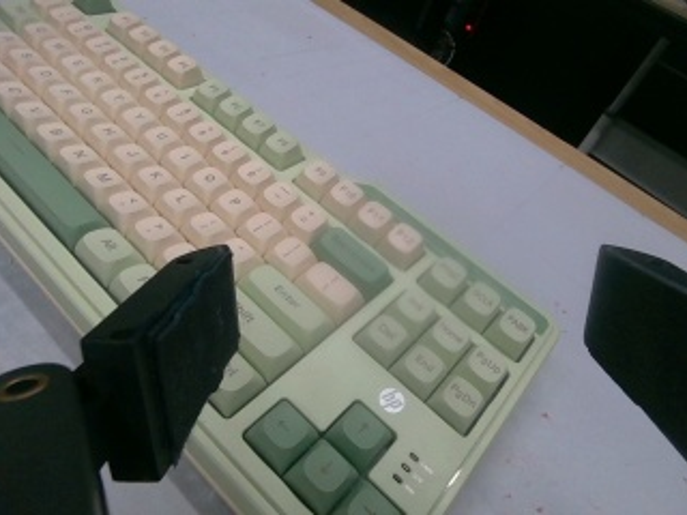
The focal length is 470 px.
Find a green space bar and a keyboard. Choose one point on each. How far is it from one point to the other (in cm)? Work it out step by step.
Green space bar: at (69, 217), depth ≈ 18.4 cm
Keyboard: at (121, 164), depth ≈ 21.2 cm
Difference in the image plane ≈ 2.7 cm
Depth difference = 21.2 - 18.4 = 2.8 cm
Straight-line distance = √(difference in the image plane² + depth difference²) = √(2.7² + 2.8²) = 3.9 cm
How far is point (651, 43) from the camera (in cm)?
137.6
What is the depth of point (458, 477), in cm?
16.4
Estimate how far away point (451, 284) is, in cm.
21.1
